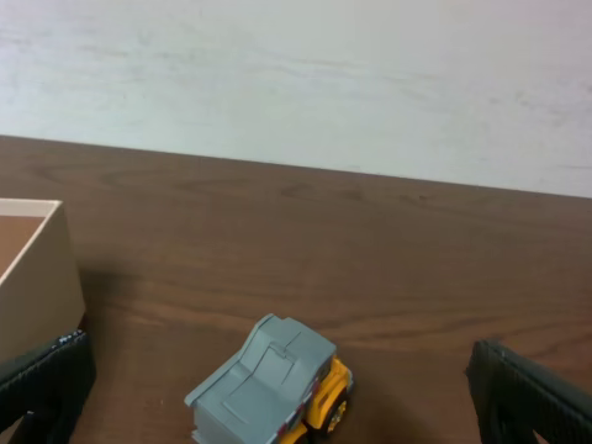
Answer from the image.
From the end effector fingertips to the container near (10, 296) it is 7.3 inches.
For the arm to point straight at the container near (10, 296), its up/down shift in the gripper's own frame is 2.2 inches down.
